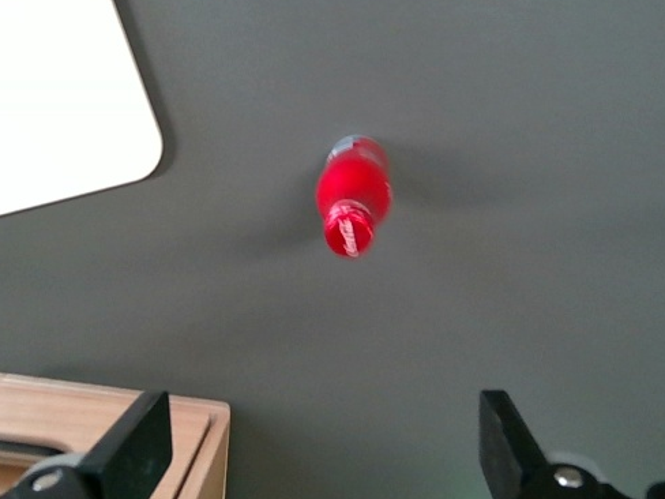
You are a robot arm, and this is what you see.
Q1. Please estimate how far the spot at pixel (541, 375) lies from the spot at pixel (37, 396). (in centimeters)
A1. 47.8

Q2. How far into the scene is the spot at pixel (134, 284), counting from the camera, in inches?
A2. 19.1

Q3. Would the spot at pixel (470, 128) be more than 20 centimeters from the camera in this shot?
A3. yes

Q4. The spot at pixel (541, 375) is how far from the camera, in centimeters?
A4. 50.0

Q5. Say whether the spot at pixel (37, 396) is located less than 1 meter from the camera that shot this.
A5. yes

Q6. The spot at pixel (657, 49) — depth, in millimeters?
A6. 394

